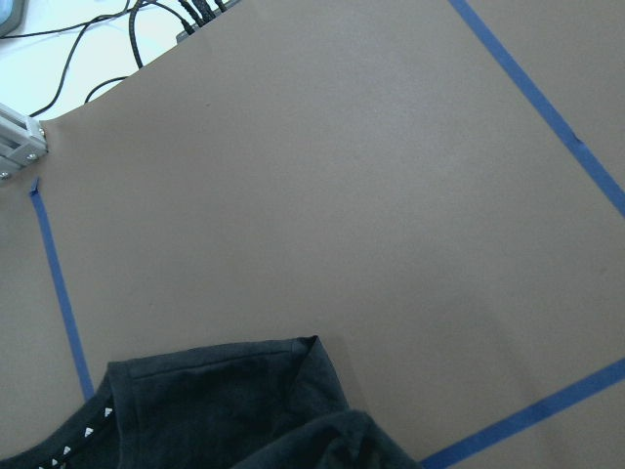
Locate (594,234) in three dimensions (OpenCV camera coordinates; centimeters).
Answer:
(17.6, 0.1, 28.2)

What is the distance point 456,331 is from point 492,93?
0.17m

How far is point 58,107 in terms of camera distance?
1.704 feet

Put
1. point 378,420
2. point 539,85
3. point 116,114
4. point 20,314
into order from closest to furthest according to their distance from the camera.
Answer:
point 378,420 → point 539,85 → point 20,314 → point 116,114

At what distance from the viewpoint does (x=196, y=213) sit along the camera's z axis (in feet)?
1.20

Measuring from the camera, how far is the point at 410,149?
1.085ft

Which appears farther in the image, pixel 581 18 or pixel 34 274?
pixel 34 274

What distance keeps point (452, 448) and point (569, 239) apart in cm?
14.9

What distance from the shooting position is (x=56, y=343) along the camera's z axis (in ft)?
1.22

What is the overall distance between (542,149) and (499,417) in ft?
0.58

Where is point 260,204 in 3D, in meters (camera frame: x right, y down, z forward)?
(-0.042, -0.022, 0.352)

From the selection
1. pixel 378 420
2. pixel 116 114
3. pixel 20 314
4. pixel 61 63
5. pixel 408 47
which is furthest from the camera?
pixel 61 63

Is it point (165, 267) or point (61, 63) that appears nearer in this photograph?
point (165, 267)

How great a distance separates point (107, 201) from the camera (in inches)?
15.50

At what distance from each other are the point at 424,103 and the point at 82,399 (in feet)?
1.14

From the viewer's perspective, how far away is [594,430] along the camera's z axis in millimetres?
255

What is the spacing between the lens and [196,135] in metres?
0.39

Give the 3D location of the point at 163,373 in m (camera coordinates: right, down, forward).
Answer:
(-0.110, 0.103, 0.330)

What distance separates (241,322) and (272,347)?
3.3cm

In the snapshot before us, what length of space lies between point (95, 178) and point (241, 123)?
0.14 metres

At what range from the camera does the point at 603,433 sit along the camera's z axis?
254 millimetres

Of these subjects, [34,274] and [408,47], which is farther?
[34,274]

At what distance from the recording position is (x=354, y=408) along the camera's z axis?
29.4cm
